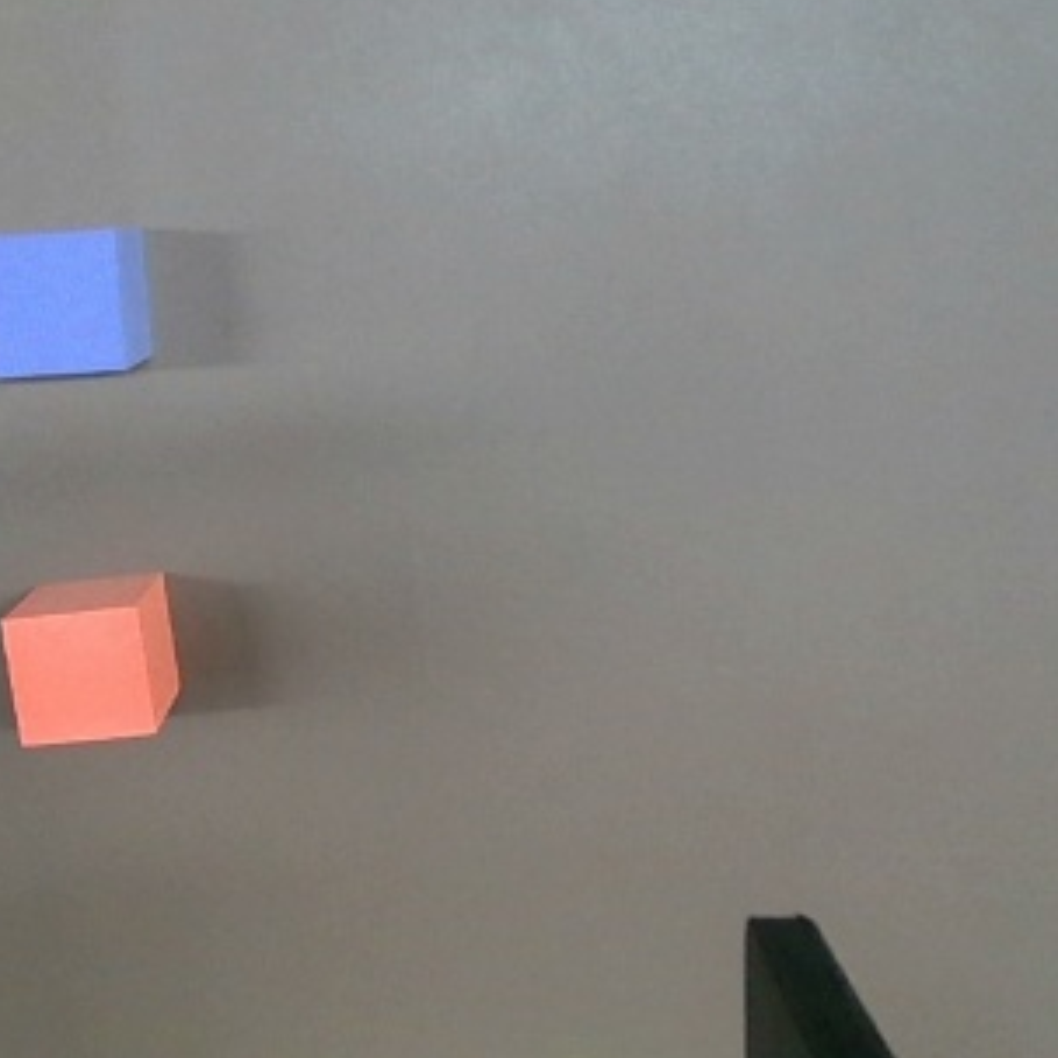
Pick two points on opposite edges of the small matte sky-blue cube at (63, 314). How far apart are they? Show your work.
True size: about 6.0 cm
Edge pixels: (58, 231), (67, 373)
Size in the image = sqrt((67 - 58)^2 + (373 - 231)^2) = 142 px
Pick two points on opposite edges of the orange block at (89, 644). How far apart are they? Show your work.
True size: about 7.2 cm
Edge pixels: (82, 580), (99, 737)
Size in the image = sqrt((99 - 82)^2 + (737 - 580)^2) = 158 px
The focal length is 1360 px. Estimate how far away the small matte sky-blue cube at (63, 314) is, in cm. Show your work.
Depth = focal length * true size / size in the image = 1360 * 6.0 / 142 = 57.5 cm
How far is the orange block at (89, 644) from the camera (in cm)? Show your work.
Depth = focal length * true size / size in the image = 1360 * 7.2 / 158 = 62.0 cm
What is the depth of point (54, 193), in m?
0.625
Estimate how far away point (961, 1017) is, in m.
0.701
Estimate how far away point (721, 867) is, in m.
0.685
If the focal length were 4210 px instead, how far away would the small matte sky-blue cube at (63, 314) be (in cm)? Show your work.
Depth = focal length * true size / size in the image = 4210 * 6.0 / 142 = 177.9 cm
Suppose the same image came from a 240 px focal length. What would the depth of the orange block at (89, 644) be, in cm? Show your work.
Depth = focal length * true size / size in the image = 240 * 7.2 / 158 = 10.9 cm
